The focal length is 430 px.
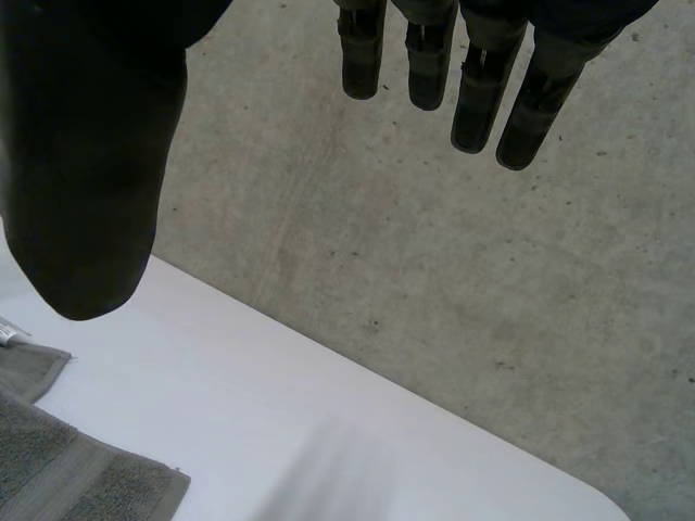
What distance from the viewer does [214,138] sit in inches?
29.50

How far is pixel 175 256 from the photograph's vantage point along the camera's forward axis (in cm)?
80.0

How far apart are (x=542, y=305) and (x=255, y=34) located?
0.63 metres

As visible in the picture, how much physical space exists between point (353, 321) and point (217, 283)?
0.856 ft

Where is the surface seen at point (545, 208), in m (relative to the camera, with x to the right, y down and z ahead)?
(0.292, -0.069, 0.615)

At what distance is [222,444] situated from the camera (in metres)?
0.42

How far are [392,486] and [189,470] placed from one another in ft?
0.71

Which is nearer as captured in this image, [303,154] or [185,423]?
[185,423]

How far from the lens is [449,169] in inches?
25.43

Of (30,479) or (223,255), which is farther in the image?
(223,255)

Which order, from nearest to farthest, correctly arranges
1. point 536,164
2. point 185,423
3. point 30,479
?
1. point 30,479
2. point 185,423
3. point 536,164

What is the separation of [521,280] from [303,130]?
416 mm

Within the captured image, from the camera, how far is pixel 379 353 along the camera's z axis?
71.1 centimetres

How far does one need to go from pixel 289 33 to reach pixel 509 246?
486 millimetres

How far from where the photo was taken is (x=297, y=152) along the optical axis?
2.329 ft

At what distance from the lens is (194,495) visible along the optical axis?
35.2 centimetres

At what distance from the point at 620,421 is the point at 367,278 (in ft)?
1.41

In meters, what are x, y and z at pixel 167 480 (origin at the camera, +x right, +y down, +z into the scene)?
(-0.145, 0.185, 0.350)

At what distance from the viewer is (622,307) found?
60.2 cm

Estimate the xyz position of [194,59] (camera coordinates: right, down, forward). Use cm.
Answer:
(-25.9, -34.5, 74.1)

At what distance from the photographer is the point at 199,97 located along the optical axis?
2.453 feet

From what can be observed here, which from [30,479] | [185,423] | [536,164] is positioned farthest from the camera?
[536,164]
